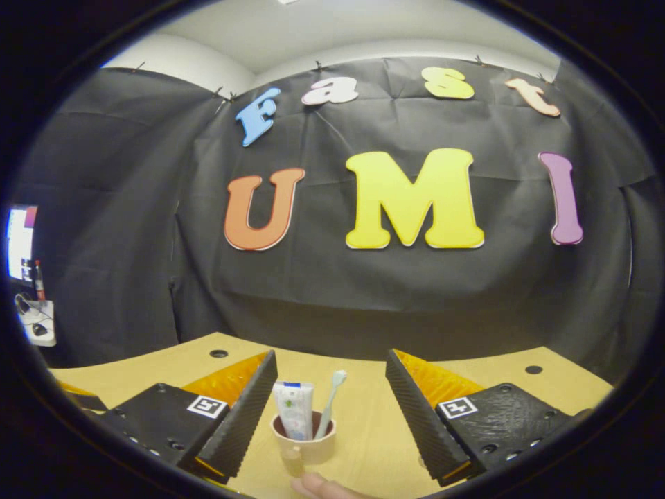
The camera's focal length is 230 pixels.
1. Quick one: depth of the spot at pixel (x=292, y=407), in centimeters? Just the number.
19.0
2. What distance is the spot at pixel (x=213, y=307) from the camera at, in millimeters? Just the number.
734
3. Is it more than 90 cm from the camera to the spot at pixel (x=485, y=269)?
no
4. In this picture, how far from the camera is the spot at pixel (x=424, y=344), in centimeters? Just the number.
52.4
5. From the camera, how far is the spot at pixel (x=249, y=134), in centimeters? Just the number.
81.1
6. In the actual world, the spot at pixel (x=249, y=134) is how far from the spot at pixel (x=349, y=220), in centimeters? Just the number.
66.6
